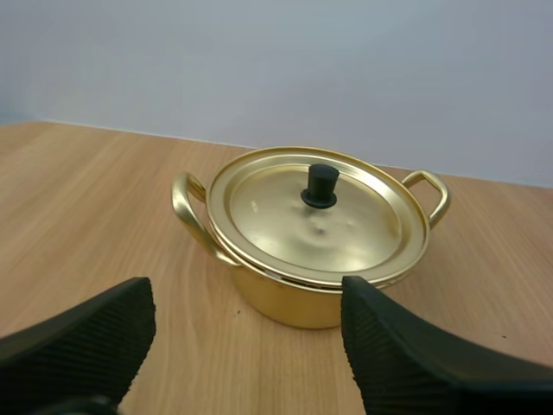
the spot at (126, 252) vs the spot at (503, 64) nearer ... The spot at (126, 252).
